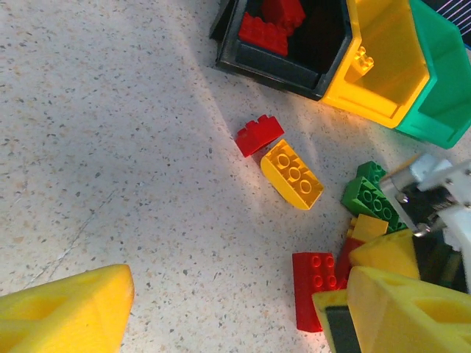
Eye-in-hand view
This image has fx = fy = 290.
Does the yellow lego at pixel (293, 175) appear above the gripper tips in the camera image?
Yes.
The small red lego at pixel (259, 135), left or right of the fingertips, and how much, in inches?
Should be 0.6 inches right.
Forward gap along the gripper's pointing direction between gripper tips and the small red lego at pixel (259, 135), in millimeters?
172 millimeters ahead.
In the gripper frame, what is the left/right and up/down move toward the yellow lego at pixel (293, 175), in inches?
Move 2.0 inches right and 2.0 inches down.
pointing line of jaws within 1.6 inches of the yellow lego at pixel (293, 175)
No.
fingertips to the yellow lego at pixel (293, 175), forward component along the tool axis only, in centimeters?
Looks like 17.6 centimeters.
